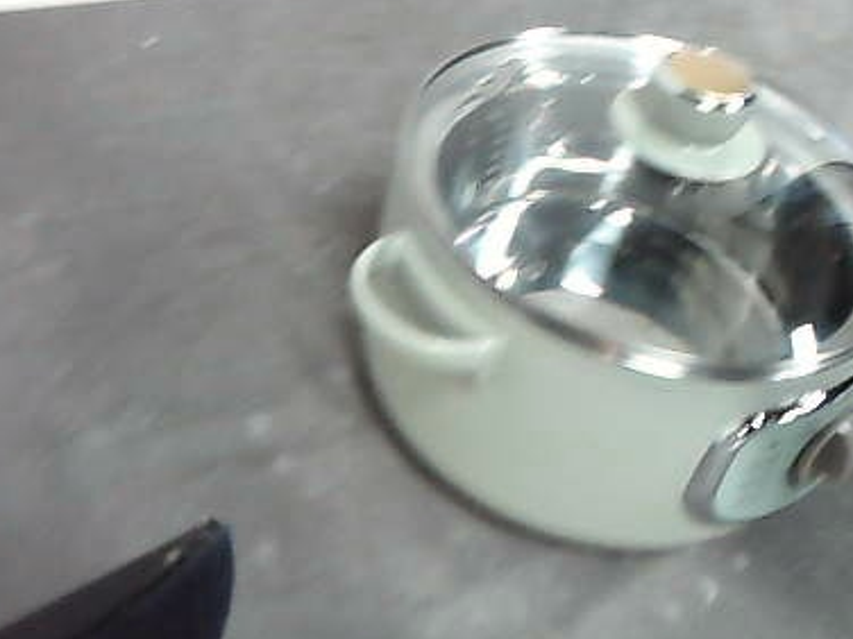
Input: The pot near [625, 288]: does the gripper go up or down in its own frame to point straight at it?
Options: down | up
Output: down
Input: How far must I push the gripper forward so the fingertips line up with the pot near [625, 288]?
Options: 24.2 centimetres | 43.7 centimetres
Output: 43.7 centimetres
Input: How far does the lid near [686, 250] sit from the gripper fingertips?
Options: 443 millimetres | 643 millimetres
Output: 443 millimetres
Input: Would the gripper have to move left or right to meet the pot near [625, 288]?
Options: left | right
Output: right
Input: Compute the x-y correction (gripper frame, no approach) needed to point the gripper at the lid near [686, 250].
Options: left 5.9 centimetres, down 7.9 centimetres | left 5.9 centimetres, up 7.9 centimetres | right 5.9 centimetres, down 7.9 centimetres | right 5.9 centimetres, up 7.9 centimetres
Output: right 5.9 centimetres, down 7.9 centimetres
